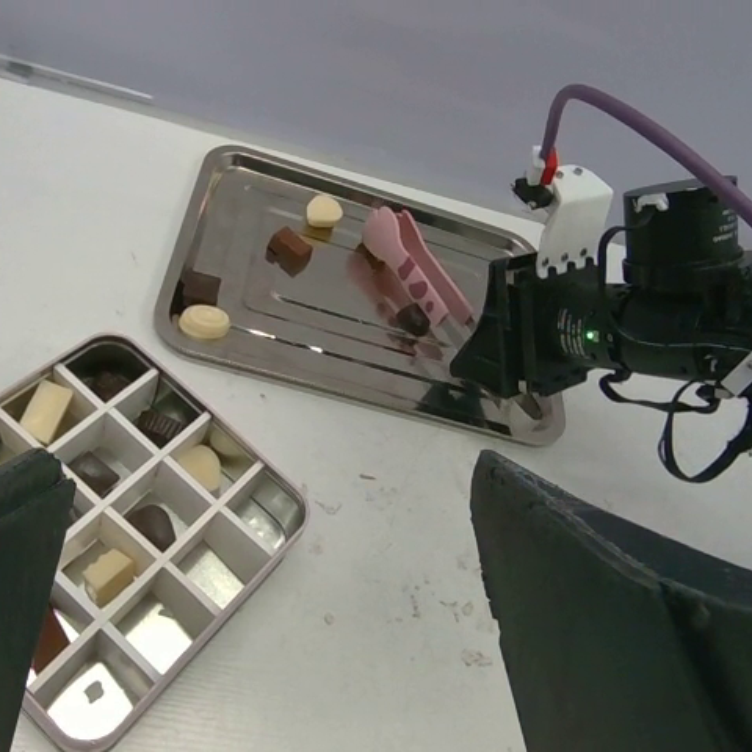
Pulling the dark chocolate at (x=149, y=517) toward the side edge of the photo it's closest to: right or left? Left
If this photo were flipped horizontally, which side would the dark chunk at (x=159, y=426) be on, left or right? Right
